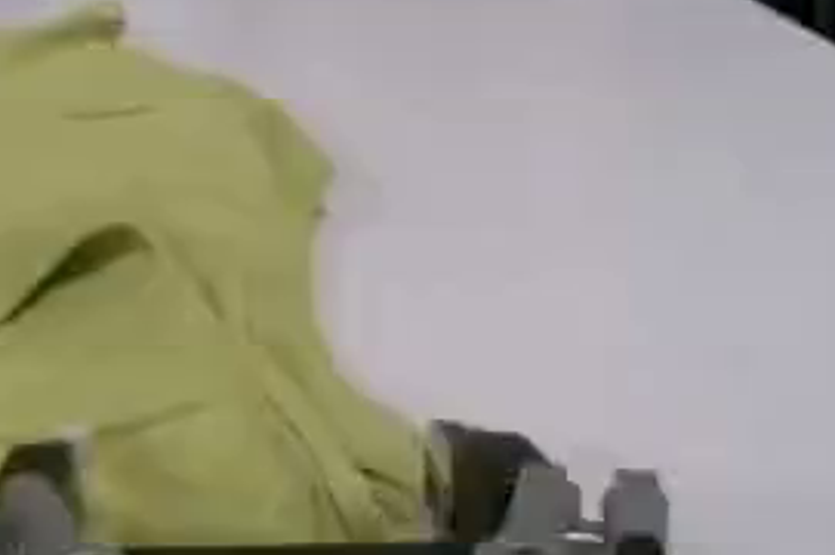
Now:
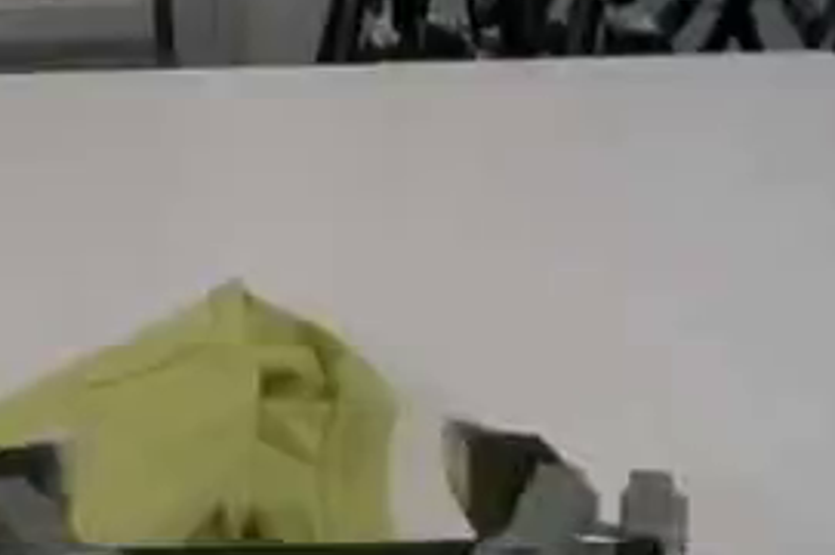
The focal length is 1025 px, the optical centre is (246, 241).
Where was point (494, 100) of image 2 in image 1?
[305, 3]
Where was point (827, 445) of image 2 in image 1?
[587, 310]
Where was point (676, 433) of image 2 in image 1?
[438, 306]
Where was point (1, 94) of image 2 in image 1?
out of view
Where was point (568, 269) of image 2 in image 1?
[354, 158]
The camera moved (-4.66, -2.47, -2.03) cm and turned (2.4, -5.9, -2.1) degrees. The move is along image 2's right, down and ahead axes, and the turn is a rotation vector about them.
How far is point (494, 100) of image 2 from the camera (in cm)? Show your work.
In image 1: (305, 3)
Lens distortion: small
Without the rotation = (305, 3) rotated by (-2.4, 5.9, 2.1) degrees = (419, 50)
Disparity in x = 419 - 494 = -75 px
Pixels from centre = 419 - 246 = 173 px
Depth = (focal length × move right - pixels from centre × move ahead) / disparity = (1025 × (-4.66) - 173 × (-2.03)) / (-75) = (-4776.5 - (-351.19)) / (-75) = -4425.31 / (-75) = 59.0 cm
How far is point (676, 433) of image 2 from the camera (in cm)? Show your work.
In image 1: (438, 306)
Lens distortion: small
Without the rotation = (438, 306) rotated by (-2.4, 5.9, 2.1) degrees = (547, 361)
Disparity in x = 547 - 676 = -129 px
Pixels from centre = 547 - 246 = 301 px
Depth = (focal length × move right - pixels from centre × move ahead) / disparity = (1025 × (-4.66) - 301 × (-2.03)) / (-129) = (-4776.5 - (-611.03)) / (-129) = -4165.47 / (-129) = 32.3 cm
